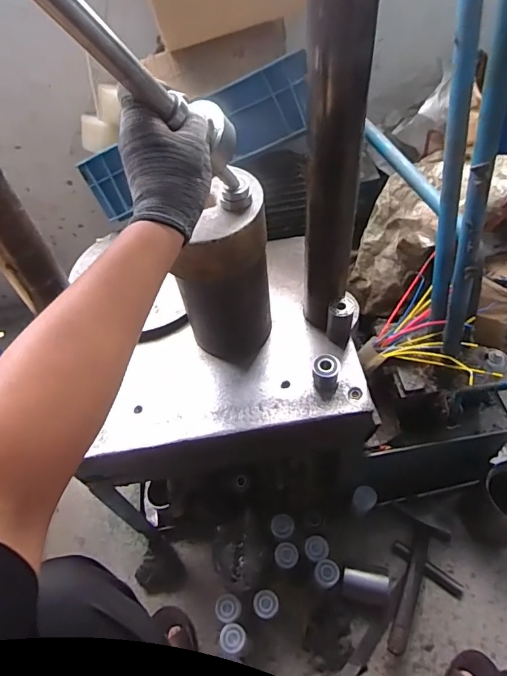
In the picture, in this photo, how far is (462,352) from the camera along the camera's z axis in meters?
0.79

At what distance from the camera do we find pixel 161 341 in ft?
2.47

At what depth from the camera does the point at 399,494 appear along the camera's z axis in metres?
0.98

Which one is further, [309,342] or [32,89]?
[32,89]

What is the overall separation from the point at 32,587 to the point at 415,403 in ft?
2.12

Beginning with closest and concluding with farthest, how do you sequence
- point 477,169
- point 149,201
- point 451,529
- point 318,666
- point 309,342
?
point 149,201 → point 477,169 → point 309,342 → point 318,666 → point 451,529

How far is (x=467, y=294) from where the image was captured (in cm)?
63.7

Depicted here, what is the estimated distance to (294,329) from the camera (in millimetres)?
751

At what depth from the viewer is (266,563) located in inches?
35.92

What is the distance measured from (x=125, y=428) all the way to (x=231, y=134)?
431mm

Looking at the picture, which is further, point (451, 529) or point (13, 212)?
point (451, 529)

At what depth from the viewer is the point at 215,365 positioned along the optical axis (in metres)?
0.72

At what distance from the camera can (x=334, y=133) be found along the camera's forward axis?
47.6 cm

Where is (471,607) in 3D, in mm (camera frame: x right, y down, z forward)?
(420, 518, 875)

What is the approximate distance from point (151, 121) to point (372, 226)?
22.09 inches

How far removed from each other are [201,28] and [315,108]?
37.4 centimetres

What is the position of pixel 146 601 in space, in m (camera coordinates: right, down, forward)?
(-0.215, 0.530, 0.915)

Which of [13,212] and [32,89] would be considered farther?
[32,89]

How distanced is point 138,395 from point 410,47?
921 mm

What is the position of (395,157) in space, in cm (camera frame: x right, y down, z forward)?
(24.2, -30.8, 77.4)

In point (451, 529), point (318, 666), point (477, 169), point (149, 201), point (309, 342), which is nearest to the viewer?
point (149, 201)

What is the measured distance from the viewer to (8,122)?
3.305 feet

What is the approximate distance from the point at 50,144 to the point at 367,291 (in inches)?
31.47
